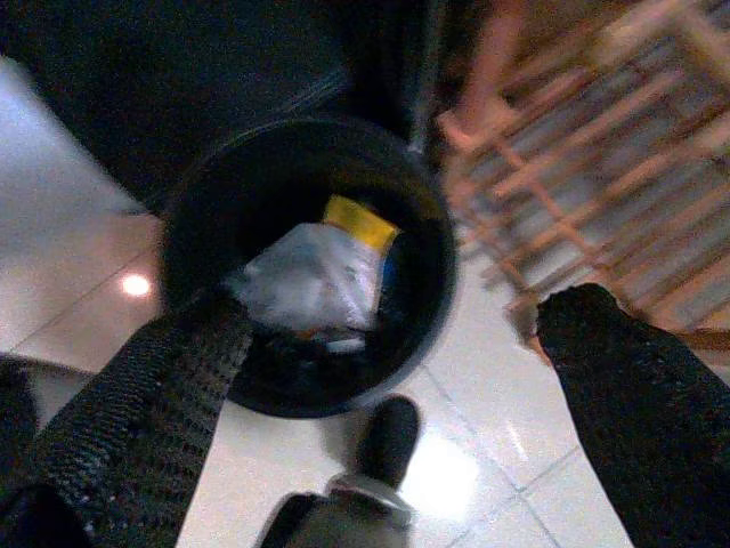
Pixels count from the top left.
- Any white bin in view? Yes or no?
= No
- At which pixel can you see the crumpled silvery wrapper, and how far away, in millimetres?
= 306,280, 505 millimetres
